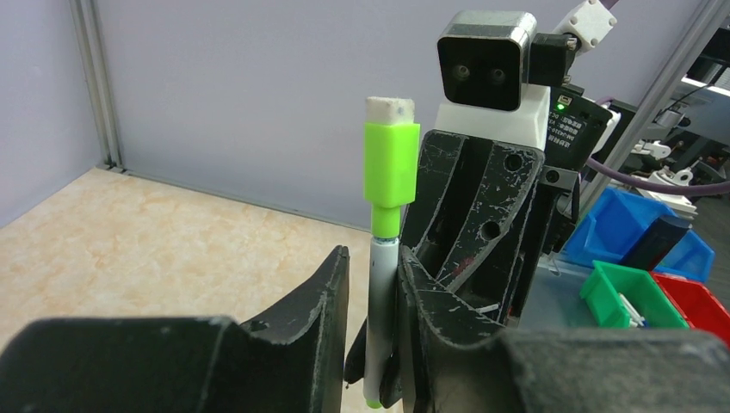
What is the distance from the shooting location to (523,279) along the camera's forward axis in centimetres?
19.0

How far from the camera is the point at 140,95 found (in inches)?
30.08

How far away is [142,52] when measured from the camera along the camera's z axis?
2.342 feet

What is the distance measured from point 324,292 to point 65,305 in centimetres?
61.1

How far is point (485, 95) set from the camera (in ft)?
0.611

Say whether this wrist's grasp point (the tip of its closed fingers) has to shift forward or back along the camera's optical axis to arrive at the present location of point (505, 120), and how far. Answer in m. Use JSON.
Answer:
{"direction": "forward", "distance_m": 0.035}

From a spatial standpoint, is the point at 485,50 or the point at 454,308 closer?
the point at 454,308

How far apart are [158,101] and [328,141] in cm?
36.2

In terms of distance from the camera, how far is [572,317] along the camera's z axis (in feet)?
2.387

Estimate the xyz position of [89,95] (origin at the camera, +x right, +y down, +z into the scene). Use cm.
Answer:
(-57.0, -22.4, 74.3)

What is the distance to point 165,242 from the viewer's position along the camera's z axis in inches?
25.98

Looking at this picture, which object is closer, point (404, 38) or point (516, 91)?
point (516, 91)

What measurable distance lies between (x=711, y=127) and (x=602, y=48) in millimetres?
510

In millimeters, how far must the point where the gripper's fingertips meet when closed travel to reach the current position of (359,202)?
708

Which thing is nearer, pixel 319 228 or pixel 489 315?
pixel 489 315

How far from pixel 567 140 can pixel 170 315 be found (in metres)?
0.565

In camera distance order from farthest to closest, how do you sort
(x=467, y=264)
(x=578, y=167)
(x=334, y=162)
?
(x=334, y=162) > (x=578, y=167) > (x=467, y=264)

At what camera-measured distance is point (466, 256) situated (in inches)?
6.25

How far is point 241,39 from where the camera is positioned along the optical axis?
0.685 metres

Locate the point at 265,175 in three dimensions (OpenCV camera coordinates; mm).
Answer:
(-238, -69, 841)

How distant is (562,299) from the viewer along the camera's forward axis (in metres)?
0.762

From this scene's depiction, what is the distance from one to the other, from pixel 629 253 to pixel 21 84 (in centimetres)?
118.0

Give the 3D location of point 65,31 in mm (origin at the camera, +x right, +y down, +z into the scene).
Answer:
(-544, -313, 657)

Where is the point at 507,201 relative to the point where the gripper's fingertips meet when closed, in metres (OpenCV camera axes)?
(0.060, -0.021, 0.013)

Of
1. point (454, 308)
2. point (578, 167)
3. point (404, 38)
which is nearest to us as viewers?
point (454, 308)

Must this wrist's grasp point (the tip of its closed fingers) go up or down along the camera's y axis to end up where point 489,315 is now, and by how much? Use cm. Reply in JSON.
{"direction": "down", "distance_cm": 3.3}

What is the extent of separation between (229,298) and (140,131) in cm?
47.1
